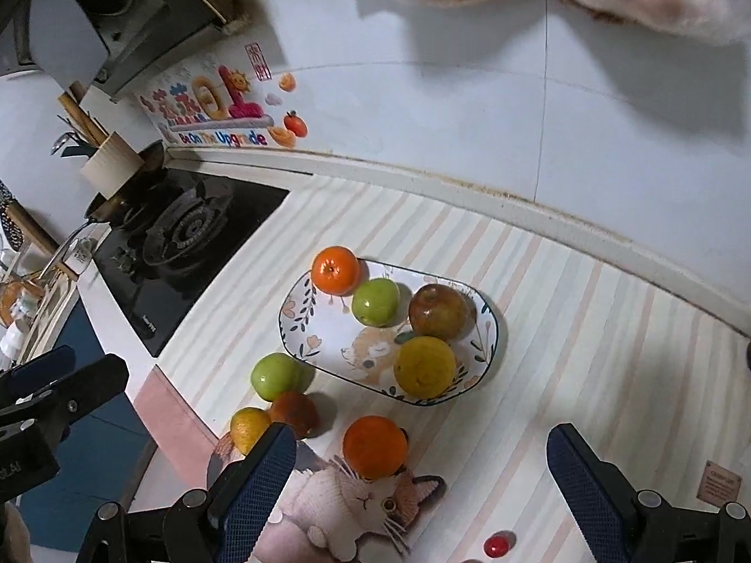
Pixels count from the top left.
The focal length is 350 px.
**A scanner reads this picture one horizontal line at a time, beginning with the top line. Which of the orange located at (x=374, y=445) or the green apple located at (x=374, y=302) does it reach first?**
the green apple

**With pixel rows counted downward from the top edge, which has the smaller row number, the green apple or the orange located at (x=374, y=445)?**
the green apple

